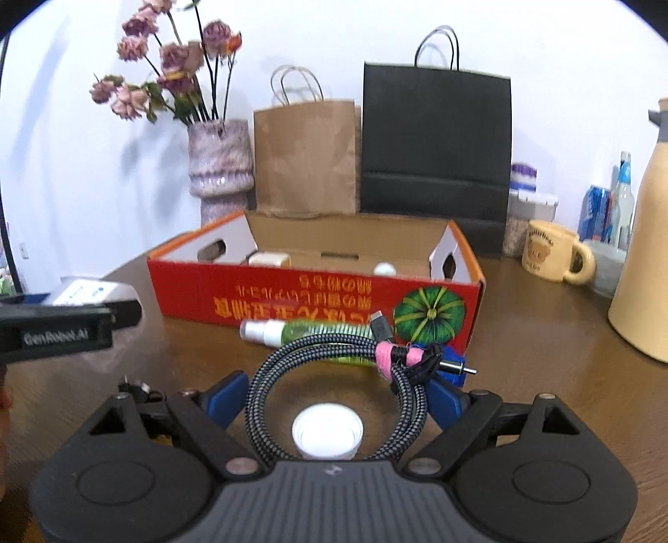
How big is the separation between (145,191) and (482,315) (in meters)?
0.83

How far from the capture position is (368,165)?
18.73 inches

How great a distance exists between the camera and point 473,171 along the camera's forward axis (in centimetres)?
44.2

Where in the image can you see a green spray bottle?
[301,330]

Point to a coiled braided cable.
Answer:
(334,384)

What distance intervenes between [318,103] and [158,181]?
0.47 metres

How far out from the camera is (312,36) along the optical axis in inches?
18.16

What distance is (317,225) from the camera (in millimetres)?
467

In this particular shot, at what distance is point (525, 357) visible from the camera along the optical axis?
24.9 centimetres

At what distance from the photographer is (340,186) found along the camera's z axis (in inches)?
21.11

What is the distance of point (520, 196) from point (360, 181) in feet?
0.92

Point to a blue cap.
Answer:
(457, 358)

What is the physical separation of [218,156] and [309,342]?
489mm

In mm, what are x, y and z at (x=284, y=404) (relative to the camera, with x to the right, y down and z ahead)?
(-36, 73, 211)

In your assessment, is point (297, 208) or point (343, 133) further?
point (297, 208)

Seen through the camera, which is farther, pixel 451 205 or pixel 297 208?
pixel 297 208

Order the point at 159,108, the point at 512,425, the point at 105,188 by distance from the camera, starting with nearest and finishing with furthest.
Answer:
1. the point at 512,425
2. the point at 159,108
3. the point at 105,188

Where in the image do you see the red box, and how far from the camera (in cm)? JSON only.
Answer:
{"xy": [313, 301], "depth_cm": 26.1}

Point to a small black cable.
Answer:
(134, 391)

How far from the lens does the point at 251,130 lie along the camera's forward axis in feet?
1.87

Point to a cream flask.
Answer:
(643, 251)

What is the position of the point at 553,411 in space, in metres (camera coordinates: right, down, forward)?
(0.065, 0.033, 0.072)

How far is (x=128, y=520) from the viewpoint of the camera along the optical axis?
0.109 ft
